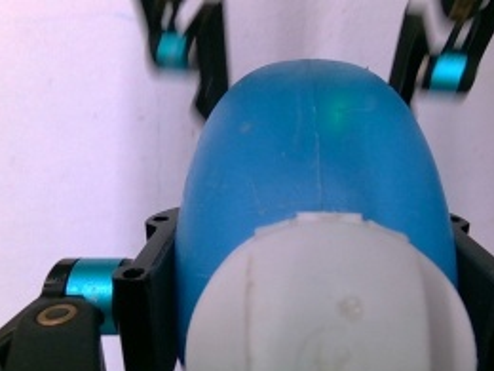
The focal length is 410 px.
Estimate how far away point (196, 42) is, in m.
0.141
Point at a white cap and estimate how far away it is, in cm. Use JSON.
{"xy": [331, 354], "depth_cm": 5.6}
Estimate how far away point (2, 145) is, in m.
0.304
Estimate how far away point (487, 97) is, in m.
0.275
